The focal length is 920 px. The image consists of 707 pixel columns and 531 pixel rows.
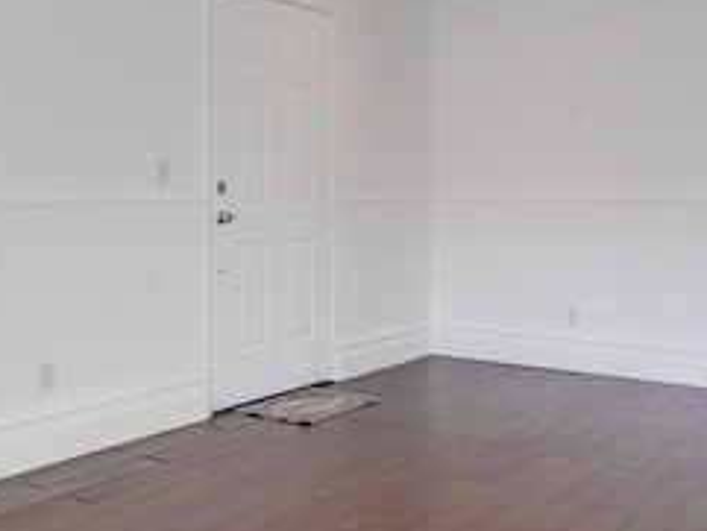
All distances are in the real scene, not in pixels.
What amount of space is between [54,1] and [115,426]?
1836mm

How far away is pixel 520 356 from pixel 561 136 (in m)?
1.42

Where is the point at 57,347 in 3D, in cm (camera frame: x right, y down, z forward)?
(-121, 32, 394)

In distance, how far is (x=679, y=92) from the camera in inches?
205

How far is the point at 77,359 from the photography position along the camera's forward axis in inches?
158

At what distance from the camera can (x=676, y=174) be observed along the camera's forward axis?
17.3ft

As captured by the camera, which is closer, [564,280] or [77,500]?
[77,500]

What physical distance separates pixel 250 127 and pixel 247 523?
2.21 metres

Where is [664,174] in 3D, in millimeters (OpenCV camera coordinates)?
(1838, -543, 5317)

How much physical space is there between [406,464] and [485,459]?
0.34 meters

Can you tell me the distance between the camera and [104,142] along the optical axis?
13.2 feet

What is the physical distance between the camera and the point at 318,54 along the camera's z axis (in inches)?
205

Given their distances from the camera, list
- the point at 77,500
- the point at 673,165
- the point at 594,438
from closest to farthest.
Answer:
the point at 77,500 → the point at 594,438 → the point at 673,165

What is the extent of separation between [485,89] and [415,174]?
0.73 metres

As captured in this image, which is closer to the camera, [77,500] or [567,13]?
[77,500]

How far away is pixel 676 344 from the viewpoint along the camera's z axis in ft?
17.5

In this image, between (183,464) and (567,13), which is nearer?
(183,464)

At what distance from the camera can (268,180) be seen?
4.95 meters

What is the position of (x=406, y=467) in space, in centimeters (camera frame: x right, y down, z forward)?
(22, 80, 386)

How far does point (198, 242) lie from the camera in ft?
14.9

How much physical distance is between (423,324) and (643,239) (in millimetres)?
1610

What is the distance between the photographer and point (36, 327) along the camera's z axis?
386 centimetres

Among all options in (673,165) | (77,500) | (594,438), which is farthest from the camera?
(673,165)
